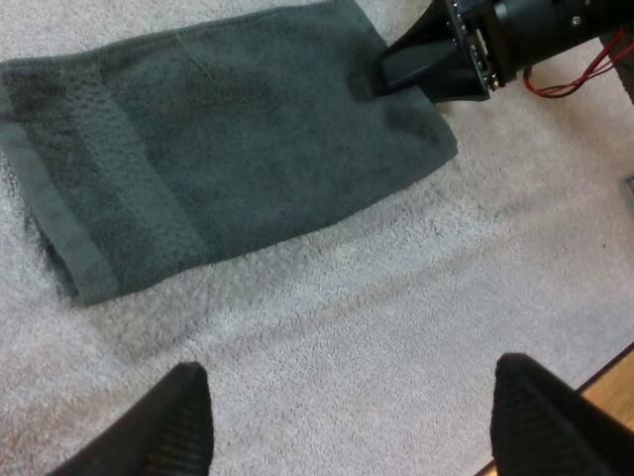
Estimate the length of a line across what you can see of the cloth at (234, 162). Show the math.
Real span ~ 14.8 cm
Endpoints: (189, 28), (263, 247)
Span in the image = sqrt((263 - 189)**2 + (247 - 28)**2) = 231 px
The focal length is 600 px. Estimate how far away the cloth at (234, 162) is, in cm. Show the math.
Distance from the camera = focal length * real span / span in the image = 600 * 14.8 / 231 = 38.4 cm
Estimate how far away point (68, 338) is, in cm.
30.5
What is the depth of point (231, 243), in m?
0.358
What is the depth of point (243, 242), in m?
0.362
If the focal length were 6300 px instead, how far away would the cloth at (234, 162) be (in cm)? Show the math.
Distance from the camera = focal length * real span / span in the image = 6300 * 14.8 / 231 = 403.6 cm
